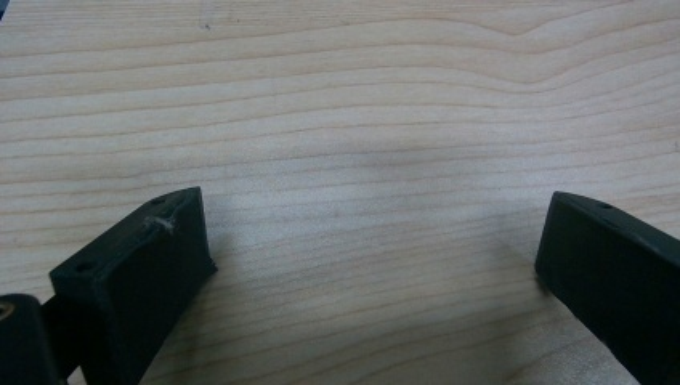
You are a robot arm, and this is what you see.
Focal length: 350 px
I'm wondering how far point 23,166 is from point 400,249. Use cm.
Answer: 12.2 cm
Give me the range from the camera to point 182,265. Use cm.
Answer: 7.3 cm
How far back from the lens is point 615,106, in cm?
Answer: 12.1 cm
